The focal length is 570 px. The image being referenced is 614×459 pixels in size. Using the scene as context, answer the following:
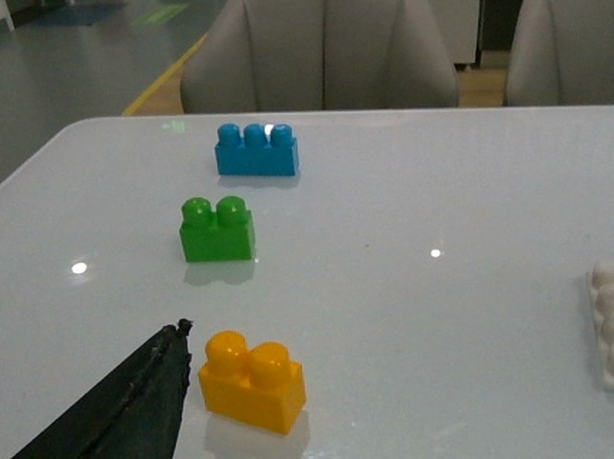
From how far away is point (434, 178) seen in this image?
68.0 centimetres

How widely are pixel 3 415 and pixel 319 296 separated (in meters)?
0.250

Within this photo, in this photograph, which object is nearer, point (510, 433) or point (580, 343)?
point (510, 433)

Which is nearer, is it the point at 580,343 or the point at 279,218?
the point at 580,343

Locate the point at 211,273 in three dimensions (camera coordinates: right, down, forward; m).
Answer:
(-0.088, 0.041, 0.546)

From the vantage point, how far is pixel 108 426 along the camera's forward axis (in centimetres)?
7.8

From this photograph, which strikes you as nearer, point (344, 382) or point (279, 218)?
point (344, 382)

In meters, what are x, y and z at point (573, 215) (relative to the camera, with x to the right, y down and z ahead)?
(0.285, -0.015, 0.590)

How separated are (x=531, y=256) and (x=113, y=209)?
45.5 centimetres

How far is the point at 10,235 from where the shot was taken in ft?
2.096

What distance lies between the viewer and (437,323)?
0.466m

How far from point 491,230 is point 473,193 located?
82 mm

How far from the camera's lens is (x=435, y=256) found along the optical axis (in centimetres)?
54.5

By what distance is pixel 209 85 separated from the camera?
3.271ft

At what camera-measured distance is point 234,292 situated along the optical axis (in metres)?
0.521

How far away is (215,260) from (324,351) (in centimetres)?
16.2

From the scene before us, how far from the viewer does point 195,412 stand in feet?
1.342

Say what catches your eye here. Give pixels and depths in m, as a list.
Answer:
- blue brick (256, 147): 0.683 m
- green brick (218, 232): 0.541 m
- yellow block (255, 381): 0.377 m
